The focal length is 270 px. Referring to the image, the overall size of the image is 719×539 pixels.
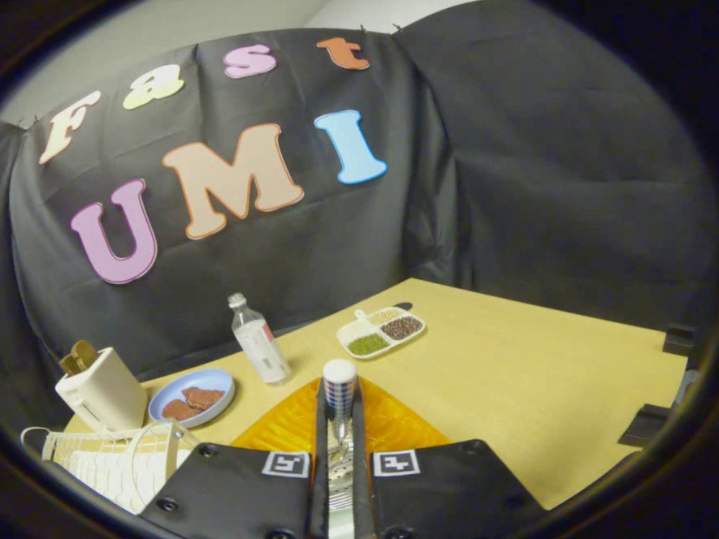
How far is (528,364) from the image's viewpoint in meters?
0.28

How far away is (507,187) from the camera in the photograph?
2.457ft

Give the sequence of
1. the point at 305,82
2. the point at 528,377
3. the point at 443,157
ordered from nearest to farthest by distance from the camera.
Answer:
the point at 528,377 < the point at 305,82 < the point at 443,157

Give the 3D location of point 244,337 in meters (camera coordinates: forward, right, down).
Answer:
(0.386, -0.183, 0.124)

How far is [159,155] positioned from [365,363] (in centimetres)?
83.4

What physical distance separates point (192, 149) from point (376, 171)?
0.58m

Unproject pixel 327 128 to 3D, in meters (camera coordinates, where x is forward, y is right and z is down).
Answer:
(0.734, -0.094, -0.517)

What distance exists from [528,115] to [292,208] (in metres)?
0.82

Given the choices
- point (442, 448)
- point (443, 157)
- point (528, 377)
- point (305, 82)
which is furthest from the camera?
point (443, 157)

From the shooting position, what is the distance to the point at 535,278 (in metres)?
0.77

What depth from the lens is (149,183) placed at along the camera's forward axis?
55.0cm

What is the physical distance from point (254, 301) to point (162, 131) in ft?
2.28

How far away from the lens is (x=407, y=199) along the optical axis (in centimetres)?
81.5

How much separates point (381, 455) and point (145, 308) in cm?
83.8

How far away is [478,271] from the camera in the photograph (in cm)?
98.4

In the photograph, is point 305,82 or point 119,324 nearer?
point 119,324

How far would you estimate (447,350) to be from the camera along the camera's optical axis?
1.307 ft

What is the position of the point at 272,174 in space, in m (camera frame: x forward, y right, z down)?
(0.695, -0.247, -0.319)

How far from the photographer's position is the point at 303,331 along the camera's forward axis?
0.62 metres

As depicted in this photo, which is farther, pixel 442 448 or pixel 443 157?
pixel 443 157

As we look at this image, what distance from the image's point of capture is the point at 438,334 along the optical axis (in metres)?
0.46

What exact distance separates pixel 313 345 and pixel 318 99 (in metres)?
0.86

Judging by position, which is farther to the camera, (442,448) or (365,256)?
(365,256)
